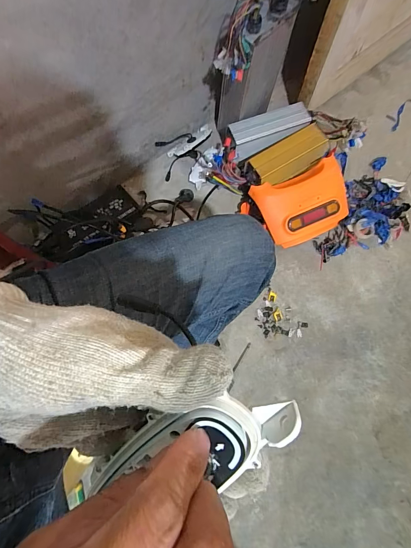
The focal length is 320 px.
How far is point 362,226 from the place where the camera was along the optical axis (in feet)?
2.959

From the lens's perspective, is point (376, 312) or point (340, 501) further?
point (376, 312)

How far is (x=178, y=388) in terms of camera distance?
146 mm

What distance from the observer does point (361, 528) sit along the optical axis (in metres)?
0.687

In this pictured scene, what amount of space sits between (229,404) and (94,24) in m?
0.708

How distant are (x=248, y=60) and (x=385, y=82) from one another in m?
0.646

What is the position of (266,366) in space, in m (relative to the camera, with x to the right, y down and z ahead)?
(0.152, 0.231, 0.794)

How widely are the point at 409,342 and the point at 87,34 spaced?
3.199ft

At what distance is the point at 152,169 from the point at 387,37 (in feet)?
2.840

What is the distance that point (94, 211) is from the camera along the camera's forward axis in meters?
0.836

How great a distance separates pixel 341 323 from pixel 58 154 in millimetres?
793

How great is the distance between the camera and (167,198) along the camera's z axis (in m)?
0.922

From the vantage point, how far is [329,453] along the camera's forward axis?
2.413ft

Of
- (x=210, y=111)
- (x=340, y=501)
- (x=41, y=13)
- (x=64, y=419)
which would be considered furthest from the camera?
(x=210, y=111)

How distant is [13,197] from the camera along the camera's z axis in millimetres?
708

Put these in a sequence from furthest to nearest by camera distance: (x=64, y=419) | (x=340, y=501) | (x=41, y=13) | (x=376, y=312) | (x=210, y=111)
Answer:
(x=210, y=111) → (x=376, y=312) → (x=340, y=501) → (x=41, y=13) → (x=64, y=419)

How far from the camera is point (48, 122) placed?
0.638 meters

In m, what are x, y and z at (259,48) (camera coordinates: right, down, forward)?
(0.121, -0.506, 0.717)

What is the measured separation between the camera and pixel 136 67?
70.8cm

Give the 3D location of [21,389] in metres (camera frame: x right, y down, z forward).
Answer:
(-0.081, 0.051, 0.141)

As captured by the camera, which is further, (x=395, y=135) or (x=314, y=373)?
(x=395, y=135)

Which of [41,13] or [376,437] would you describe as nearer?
[41,13]

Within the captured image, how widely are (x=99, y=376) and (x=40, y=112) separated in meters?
0.646
